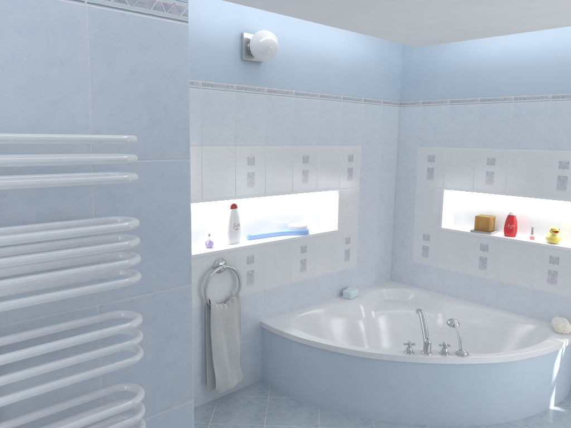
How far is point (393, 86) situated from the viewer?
13.7 ft

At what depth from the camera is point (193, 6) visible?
2.82 metres

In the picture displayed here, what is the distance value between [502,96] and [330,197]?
1463 mm

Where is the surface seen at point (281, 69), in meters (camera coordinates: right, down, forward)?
(-0.02, -0.97, 3.32)

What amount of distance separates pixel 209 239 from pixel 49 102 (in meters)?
2.20

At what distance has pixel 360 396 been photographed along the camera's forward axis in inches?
121

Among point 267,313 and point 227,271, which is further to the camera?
point 267,313

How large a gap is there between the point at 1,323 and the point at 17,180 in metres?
0.33

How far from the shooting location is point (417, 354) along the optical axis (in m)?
2.98

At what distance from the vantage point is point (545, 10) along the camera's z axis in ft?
8.41

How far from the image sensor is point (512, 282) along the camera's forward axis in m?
3.70

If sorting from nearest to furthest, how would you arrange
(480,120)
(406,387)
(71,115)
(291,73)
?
(71,115) < (406,387) < (291,73) < (480,120)

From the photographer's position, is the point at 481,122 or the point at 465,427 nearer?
the point at 465,427

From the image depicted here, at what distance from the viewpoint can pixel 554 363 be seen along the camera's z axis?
3187mm

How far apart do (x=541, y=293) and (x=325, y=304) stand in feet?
5.11

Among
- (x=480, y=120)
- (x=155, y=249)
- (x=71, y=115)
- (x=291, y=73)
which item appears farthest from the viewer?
(x=480, y=120)

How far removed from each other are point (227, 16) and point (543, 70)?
218cm

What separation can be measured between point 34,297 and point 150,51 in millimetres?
608

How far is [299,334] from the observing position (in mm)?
3250

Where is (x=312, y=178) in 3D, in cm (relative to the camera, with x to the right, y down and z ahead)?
(20, -26, 365)

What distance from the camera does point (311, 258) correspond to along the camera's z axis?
148 inches

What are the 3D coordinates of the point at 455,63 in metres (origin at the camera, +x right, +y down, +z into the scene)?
(1.33, -1.18, 3.87)

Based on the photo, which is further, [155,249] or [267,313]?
[267,313]
